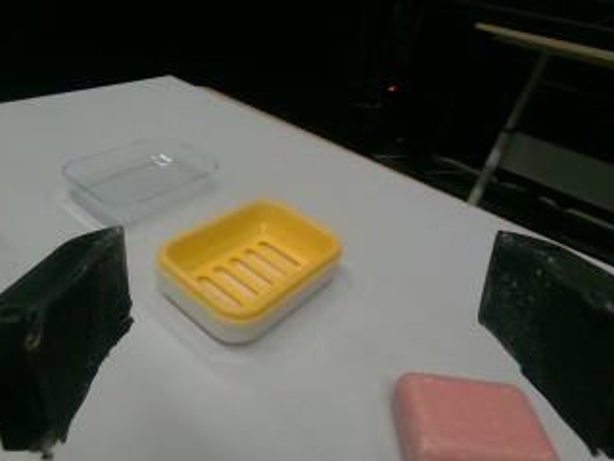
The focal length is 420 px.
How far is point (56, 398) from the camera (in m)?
0.065
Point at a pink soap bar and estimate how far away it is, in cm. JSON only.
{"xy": [467, 419], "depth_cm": 22.6}
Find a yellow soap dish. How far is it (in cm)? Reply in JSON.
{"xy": [244, 266], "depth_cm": 33.5}
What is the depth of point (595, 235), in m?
1.654
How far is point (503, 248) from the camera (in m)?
0.085
